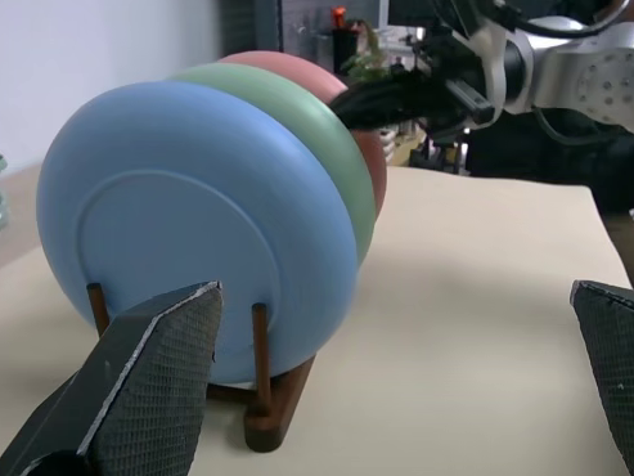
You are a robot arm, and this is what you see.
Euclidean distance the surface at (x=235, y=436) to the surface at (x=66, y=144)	189 millimeters
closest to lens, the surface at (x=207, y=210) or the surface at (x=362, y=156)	the surface at (x=207, y=210)
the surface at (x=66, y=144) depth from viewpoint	267 millimeters
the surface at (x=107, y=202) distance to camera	270 millimeters
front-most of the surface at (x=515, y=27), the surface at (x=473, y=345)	the surface at (x=515, y=27)
